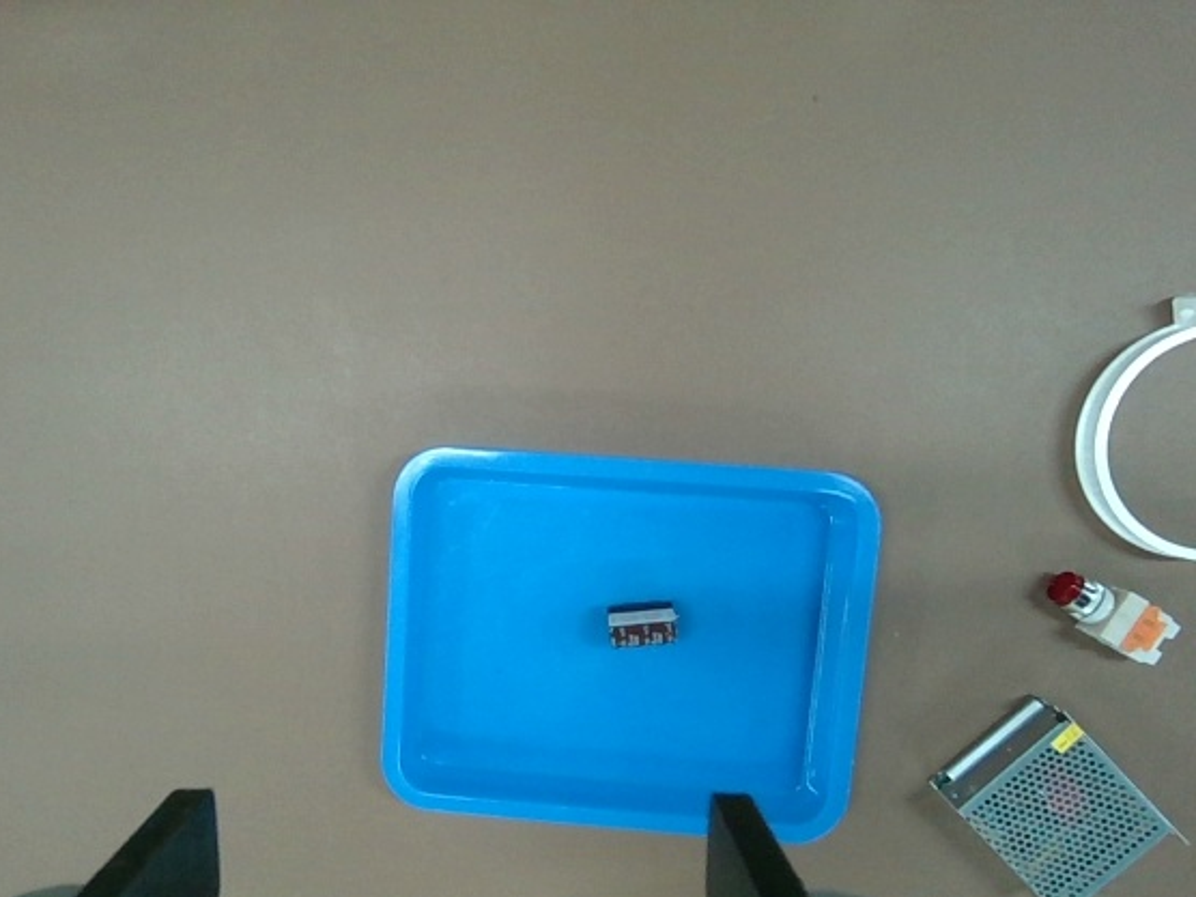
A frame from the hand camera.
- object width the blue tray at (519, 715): 33.1 cm.
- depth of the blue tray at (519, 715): 61.9 cm.
